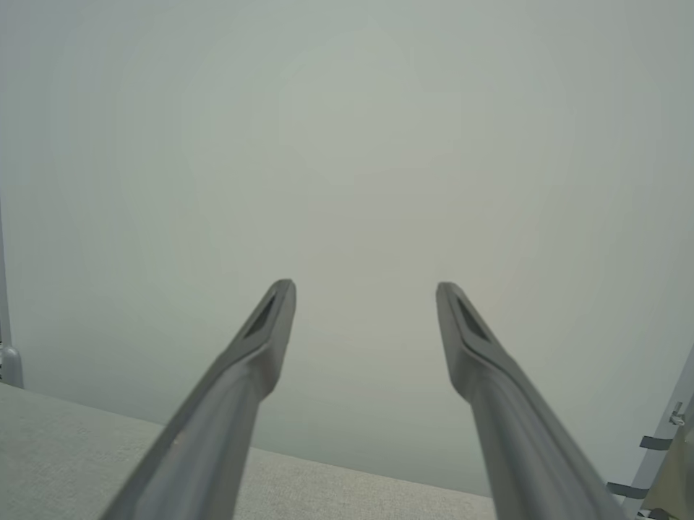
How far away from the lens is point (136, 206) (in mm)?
602

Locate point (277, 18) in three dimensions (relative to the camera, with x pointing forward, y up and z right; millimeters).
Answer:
(500, 346, -100)

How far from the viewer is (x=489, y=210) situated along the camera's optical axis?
1.627 ft

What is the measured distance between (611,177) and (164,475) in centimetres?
57.3

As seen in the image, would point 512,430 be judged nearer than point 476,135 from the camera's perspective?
Yes

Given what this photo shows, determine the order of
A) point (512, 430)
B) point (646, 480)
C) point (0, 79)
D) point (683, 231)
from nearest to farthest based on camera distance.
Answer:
point (512, 430)
point (683, 231)
point (646, 480)
point (0, 79)

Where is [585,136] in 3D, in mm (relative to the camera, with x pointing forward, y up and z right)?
(456, 163, 314)

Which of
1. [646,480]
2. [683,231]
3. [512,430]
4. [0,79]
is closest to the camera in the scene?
[512,430]

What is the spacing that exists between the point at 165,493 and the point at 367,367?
547 millimetres

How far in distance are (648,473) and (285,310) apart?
0.722 meters

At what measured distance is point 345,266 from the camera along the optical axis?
55.1cm

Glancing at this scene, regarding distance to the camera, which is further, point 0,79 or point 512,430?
point 0,79

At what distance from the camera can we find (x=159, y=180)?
58.4 cm

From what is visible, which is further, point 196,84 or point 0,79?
point 0,79

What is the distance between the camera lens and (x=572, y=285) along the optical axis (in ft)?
1.621

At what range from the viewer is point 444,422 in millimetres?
571

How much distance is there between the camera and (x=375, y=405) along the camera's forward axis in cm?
58.8

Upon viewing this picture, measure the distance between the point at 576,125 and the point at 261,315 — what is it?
522 mm

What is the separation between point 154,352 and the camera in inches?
25.81

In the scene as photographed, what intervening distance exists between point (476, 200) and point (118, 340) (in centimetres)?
68.0

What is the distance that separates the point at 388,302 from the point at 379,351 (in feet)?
0.276

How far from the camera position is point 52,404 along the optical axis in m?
0.440

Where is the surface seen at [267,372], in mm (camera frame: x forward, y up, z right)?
(85, -27, -19)
